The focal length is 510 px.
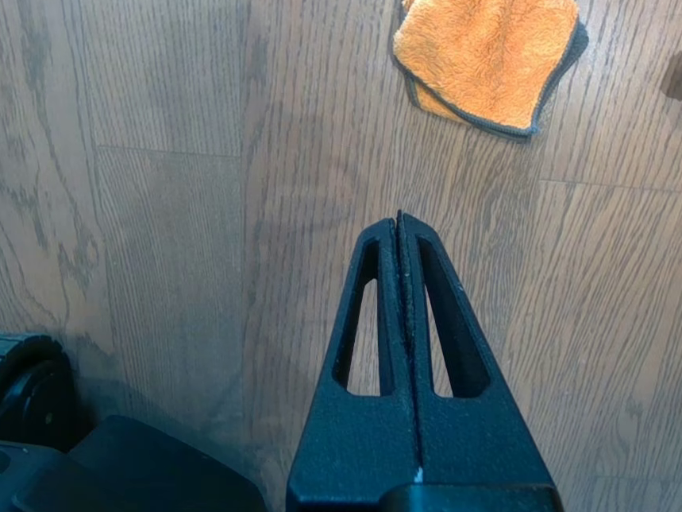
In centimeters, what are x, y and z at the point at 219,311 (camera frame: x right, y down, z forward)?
(-11.8, 5.3, 49.3)

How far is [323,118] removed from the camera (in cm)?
42.3

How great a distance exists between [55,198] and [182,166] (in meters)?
0.124

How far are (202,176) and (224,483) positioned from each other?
1.044 ft

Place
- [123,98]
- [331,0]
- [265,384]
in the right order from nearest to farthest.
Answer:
[331,0] < [123,98] < [265,384]

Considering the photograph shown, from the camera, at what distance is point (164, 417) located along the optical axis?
543 millimetres

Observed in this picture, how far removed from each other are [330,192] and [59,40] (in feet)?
0.825

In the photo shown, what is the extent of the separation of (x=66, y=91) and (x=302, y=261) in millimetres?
244

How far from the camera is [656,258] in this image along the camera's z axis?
1.489 feet

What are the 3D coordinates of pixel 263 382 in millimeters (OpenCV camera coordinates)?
(-80, 128, 519)

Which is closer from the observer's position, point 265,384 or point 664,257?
point 664,257

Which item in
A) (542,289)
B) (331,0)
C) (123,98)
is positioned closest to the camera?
(331,0)

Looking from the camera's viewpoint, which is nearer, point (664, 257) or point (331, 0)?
point (331, 0)

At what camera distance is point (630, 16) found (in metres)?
0.384

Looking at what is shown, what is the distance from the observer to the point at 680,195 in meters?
0.432

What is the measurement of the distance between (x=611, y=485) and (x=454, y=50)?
49.5 centimetres

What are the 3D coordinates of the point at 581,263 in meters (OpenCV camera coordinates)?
(0.218, 0.007, 0.458)

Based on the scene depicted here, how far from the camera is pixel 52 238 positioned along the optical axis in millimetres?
478

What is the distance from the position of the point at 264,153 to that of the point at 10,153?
0.226m

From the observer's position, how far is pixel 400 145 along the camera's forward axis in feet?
1.401

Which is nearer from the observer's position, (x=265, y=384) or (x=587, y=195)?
(x=587, y=195)

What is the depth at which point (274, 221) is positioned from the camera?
457mm

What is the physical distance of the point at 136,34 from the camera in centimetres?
40.9
